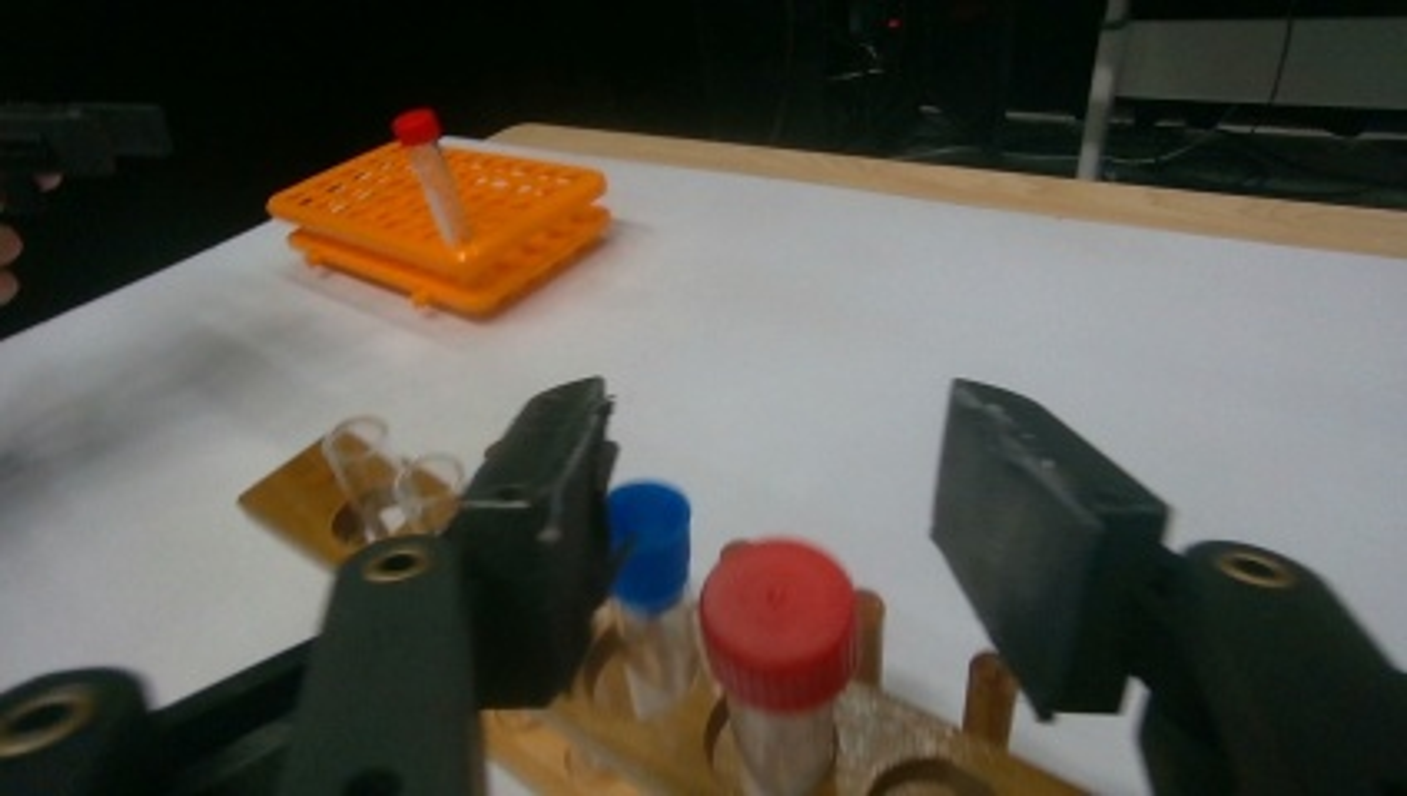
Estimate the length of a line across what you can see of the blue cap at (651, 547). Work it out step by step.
Real size ~ 1.1 cm
Endpoints: (612, 547), (688, 547)
Size in pixels = 688 - 612 = 76 px
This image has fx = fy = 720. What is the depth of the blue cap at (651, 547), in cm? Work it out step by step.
Distance from the camera = focal length * real size / size in pixels = 720 * 1.1 / 76 = 10.4 cm
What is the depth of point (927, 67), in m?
2.065
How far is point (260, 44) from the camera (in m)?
1.110
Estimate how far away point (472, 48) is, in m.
1.467
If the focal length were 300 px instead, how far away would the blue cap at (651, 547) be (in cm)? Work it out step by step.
Distance from the camera = focal length * real size / size in pixels = 300 * 1.1 / 76 = 4.3 cm
